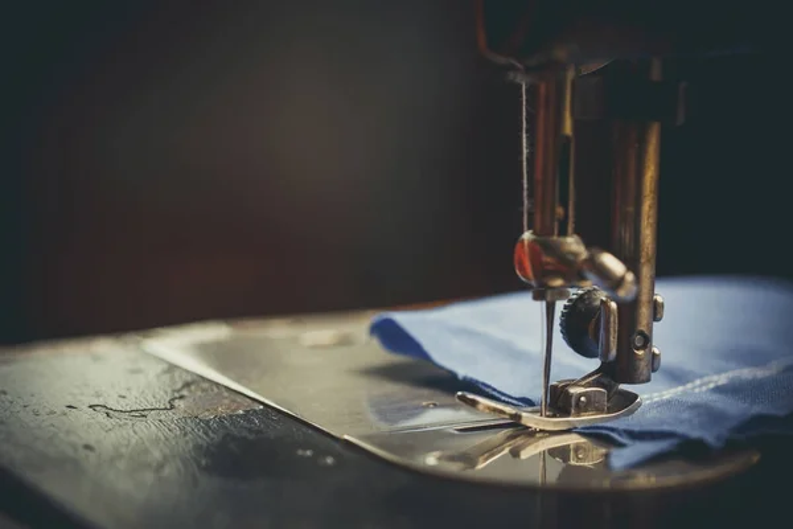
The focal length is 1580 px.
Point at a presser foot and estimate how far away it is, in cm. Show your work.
Location: (566, 405)
Edges: (459, 401), (640, 400)
Size in the image = sqrt((640 - 459)^2 + (401 - 400)^2) = 181 px
Physical size ≈ 3.1 cm
Distance = focal length * physical size / size in the image = 1580 * 3.1 / 181 = 27.1 cm
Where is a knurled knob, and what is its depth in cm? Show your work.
Location: (583, 322)
Edges: (580, 355), (584, 288)
Size in the image = sqrt((584 - 580)^2 + (355 - 288)^2) = 67 px
Physical size ≈ 1.1 cm
Distance = focal length * physical size / size in the image = 1580 * 1.1 / 67 = 25.9 cm
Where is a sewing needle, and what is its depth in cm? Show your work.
Location: (547, 356)
Edges: (543, 415), (550, 302)
Size in the image = sqrt((550 - 543)^2 + (415 - 302)^2) = 113 px
Physical size ≈ 1.9 cm
Distance = focal length * physical size / size in the image = 1580 * 1.9 / 113 = 26.6 cm
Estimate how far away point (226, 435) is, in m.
0.26
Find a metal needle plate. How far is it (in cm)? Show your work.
Location: (398, 402)
Edges: (139, 333), (747, 466)
Size in the image = sqrt((747 - 139)^2 + (466 - 333)^2) = 622 px
Physical size ≈ 11.2 cm
Distance = focal length * physical size / size in the image = 1580 * 11.2 / 622 = 28.5 cm
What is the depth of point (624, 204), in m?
0.27
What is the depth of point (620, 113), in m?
0.26
